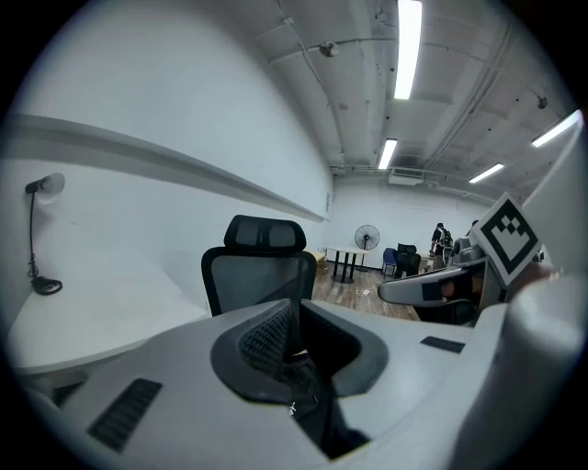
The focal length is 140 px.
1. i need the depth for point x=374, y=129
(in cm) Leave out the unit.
207.8
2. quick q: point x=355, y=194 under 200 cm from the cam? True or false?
False
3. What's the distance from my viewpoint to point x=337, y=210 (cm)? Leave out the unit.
422.8
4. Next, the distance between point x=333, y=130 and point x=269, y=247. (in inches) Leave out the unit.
106.8
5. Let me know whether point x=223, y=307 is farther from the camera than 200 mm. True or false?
True
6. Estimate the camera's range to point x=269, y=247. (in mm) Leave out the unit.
597
